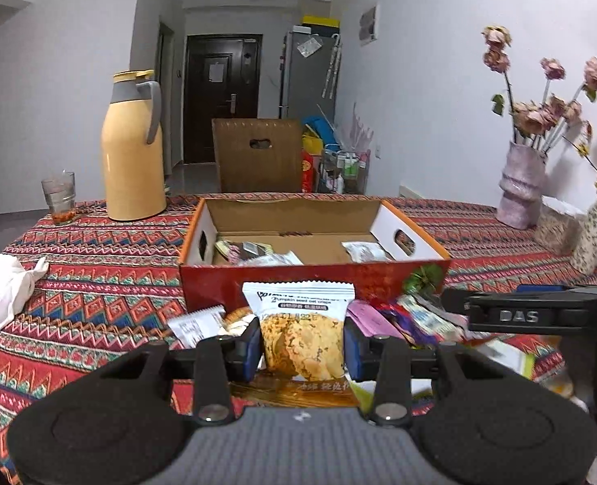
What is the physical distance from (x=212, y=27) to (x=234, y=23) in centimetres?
34.3

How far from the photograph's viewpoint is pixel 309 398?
11.2 centimetres

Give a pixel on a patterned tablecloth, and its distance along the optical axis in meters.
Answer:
(105, 262), 0.408 meters

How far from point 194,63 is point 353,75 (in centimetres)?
290.1

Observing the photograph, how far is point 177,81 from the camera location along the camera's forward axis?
12.270ft

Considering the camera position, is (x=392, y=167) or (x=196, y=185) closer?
(x=392, y=167)

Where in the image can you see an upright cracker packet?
[302, 328]

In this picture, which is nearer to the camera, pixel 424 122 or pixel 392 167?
pixel 424 122

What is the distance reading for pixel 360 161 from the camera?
2119mm

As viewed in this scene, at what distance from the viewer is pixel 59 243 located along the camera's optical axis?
0.445 meters

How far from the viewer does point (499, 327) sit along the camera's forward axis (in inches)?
5.84

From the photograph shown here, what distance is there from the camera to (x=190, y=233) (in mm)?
355

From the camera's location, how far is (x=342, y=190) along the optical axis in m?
2.222

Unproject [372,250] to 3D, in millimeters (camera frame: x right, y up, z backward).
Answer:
(111, -11, -448)

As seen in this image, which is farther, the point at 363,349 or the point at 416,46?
the point at 416,46

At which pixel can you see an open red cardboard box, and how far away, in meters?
(254, 274), 0.306 meters

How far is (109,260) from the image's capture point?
1.362 ft

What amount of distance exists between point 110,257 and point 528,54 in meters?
1.282

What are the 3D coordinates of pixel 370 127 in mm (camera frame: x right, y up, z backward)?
(525, 849, -2082)

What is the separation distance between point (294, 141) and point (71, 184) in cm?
92.3
